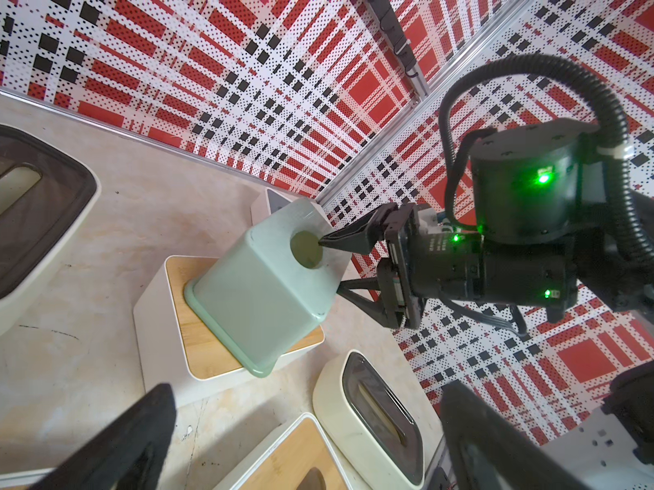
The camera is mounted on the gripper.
In terms of distance to the camera, between point (199, 337) and point (613, 179) the larger belongs to point (199, 337).
In this image, the depth of point (170, 112) is roughly 0.54 m.
Point (76, 82) is more remote from the camera than point (202, 370) by 0.17 m.
distance from point (76, 82) to point (170, 112) is roughly 0.15 m
In camera coordinates, point (359, 80) has a depth of 0.70 m.
The camera is separated from point (117, 175) by 0.41 m.
The real-world distance between point (613, 179) and point (117, 175) is approximately 0.55 m.
